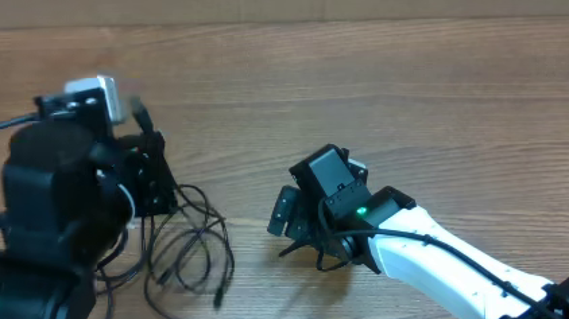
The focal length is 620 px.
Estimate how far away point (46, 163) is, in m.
0.42
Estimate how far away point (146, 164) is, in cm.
54.0
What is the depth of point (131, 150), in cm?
54.2
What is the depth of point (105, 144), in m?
0.57
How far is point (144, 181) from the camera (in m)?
0.55
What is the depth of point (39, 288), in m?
0.42
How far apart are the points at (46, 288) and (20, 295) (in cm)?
1.7
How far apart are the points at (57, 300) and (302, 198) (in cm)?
43.0
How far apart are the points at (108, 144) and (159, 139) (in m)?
0.08
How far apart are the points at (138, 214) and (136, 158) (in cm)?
6.3
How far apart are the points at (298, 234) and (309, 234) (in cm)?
1.5
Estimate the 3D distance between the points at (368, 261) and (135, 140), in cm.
26.3
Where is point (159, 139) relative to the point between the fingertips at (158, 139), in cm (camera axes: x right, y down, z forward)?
0.2, 0.1, -0.6
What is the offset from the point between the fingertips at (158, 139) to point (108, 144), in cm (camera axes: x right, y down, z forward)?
-3.3, 1.6, -7.1
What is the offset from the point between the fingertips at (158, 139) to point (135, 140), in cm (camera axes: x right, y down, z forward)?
-0.5, 1.5, -8.6
